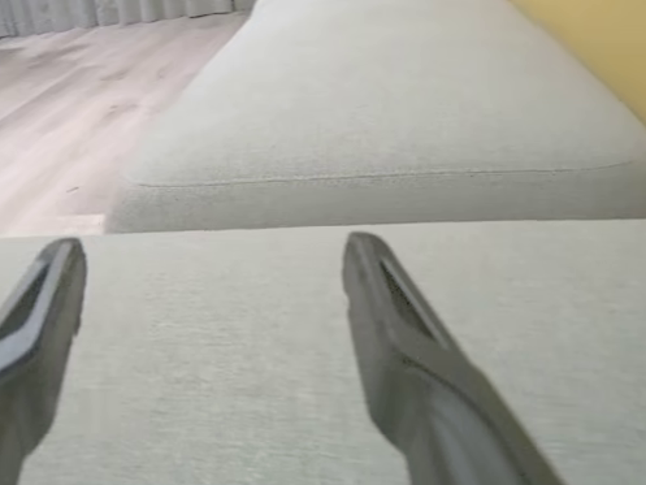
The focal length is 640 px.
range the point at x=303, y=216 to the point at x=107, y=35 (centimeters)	330.2
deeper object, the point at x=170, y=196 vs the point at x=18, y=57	point at x=18, y=57
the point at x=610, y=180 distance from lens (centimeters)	61.4
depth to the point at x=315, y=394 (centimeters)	28.5
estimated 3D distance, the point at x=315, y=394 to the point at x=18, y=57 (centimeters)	348.2
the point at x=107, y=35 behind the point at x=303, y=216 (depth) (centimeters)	284.6
